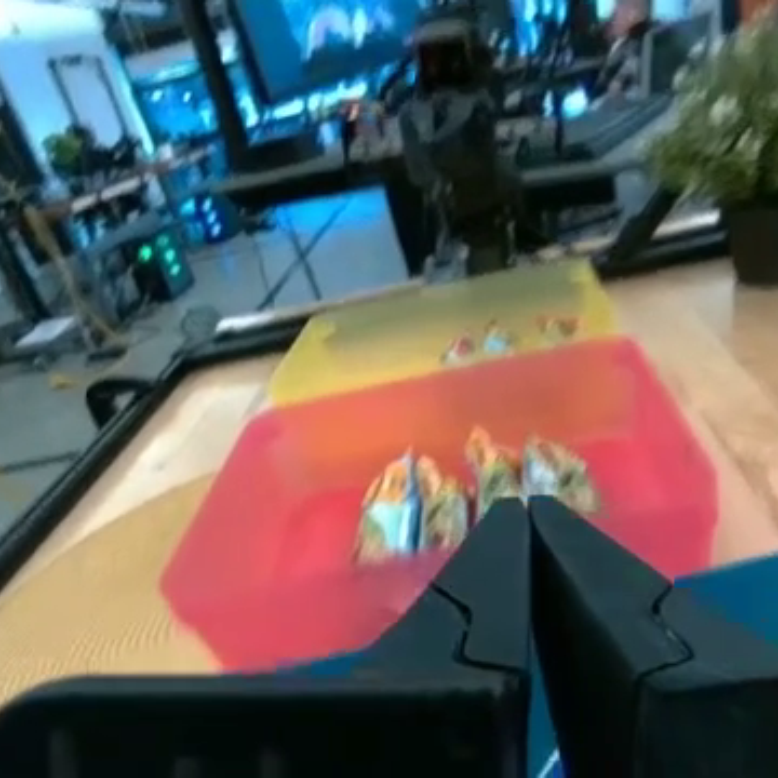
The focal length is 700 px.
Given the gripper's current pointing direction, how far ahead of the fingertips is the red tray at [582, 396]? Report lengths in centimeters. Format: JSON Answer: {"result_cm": 34.2}
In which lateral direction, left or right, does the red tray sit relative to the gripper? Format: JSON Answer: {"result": "right"}
